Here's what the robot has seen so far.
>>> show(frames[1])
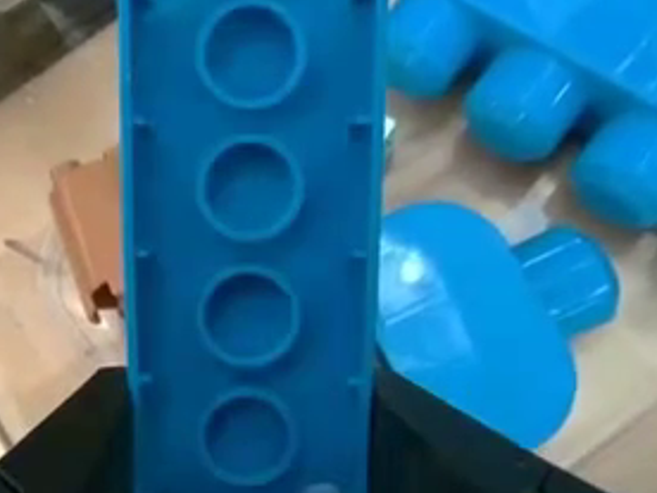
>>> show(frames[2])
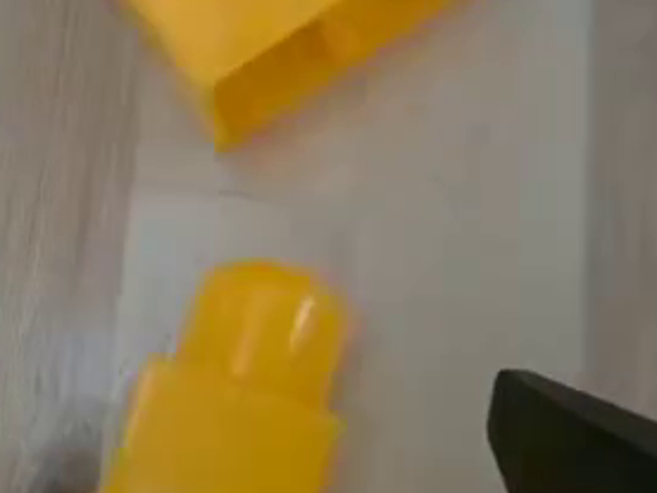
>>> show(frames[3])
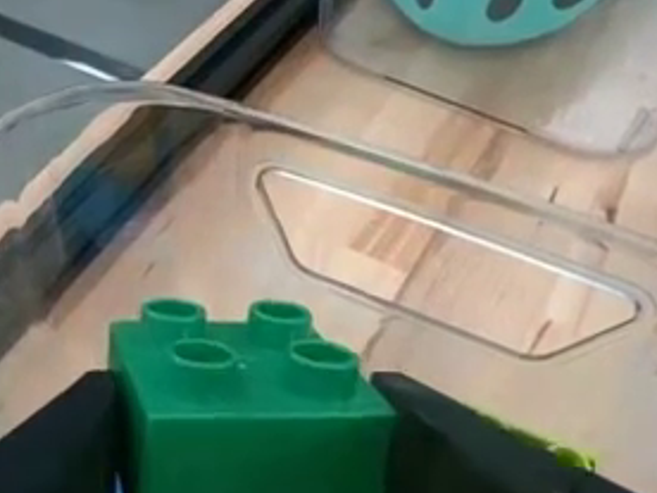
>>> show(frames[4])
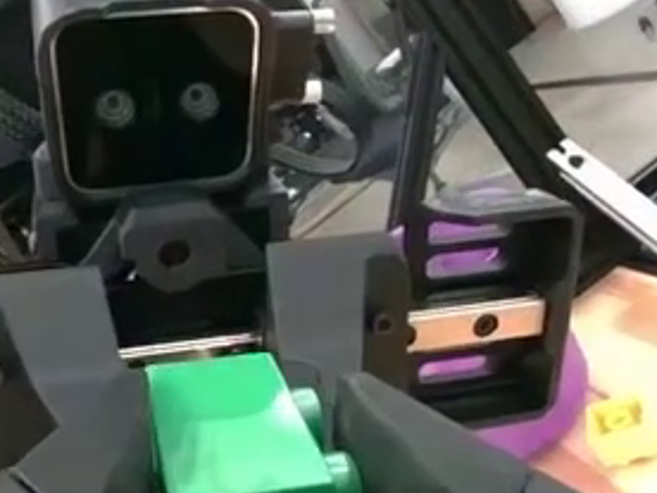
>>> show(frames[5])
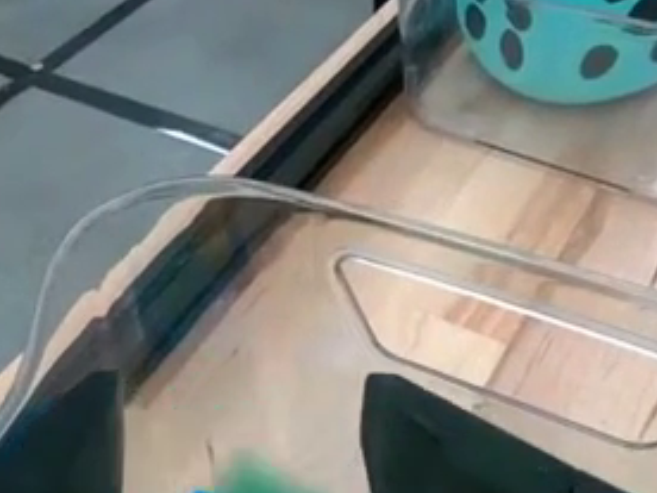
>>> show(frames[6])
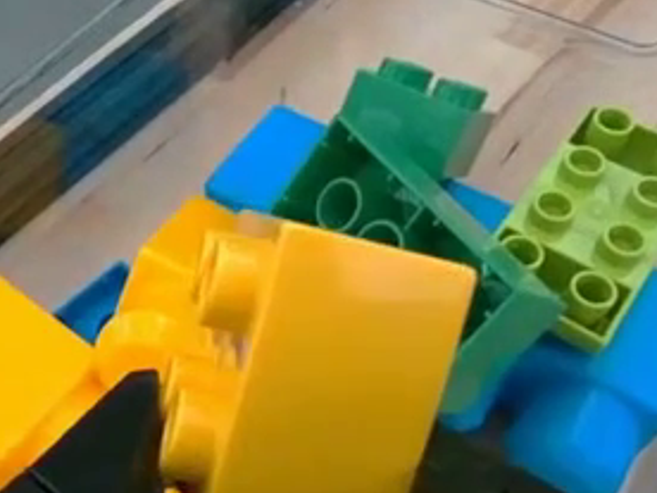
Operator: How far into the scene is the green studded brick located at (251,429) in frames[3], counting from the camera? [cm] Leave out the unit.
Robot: 8.8
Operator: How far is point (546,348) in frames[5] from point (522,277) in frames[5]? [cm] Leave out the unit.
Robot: 3.2
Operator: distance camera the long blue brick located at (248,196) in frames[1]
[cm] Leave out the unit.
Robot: 9.6
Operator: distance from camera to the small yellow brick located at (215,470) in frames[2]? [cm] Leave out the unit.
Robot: 12.2
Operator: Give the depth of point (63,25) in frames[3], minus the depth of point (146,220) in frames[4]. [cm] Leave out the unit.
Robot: 170.5
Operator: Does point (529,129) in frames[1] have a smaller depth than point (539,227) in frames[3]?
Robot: Yep.
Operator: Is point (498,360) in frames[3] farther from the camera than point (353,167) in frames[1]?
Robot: Yep.
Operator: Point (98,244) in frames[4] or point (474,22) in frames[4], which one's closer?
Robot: point (98,244) in frames[4]
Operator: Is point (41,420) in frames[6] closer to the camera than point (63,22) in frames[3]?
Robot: Yep.
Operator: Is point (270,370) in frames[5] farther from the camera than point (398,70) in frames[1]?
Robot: Yep.
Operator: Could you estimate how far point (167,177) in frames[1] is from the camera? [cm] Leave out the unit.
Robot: 9.5
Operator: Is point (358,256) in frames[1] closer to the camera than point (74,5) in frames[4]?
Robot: Yep.
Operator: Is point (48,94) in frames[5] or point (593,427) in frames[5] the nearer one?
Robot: point (593,427) in frames[5]
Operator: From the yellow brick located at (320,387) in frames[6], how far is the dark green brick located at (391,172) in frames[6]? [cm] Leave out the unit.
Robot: 10.4
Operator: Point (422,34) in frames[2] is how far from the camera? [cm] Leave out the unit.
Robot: 16.0
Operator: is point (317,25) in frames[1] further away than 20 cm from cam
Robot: Nope.
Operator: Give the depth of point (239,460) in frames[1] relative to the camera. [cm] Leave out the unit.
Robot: 10.0
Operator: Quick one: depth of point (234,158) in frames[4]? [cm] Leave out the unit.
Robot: 18.1
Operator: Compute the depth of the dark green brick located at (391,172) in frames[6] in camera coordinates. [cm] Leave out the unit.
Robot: 17.7
